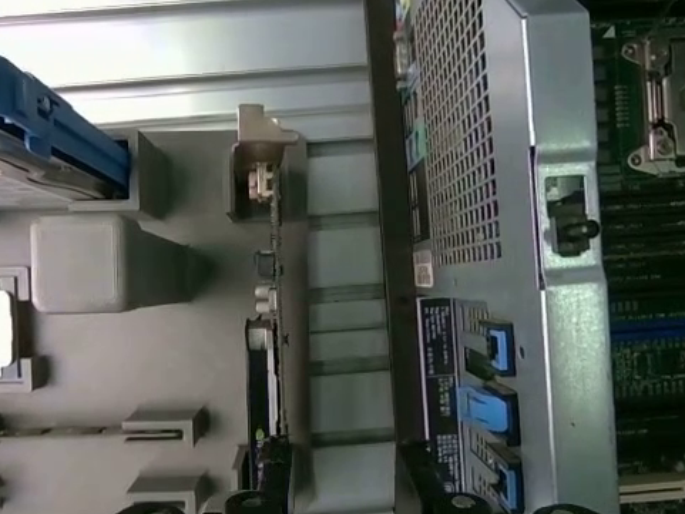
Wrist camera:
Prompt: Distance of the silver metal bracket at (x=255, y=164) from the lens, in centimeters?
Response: 22.3 centimeters

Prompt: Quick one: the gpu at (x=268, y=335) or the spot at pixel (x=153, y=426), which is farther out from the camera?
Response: The spot at pixel (x=153, y=426)

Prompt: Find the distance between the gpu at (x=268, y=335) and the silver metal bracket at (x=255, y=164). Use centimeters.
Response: 6.9 centimeters

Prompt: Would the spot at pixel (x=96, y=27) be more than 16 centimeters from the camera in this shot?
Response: Yes

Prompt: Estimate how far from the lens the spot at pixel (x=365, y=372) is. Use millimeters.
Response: 306 millimeters

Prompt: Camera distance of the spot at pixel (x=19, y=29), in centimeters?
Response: 30.4 centimeters

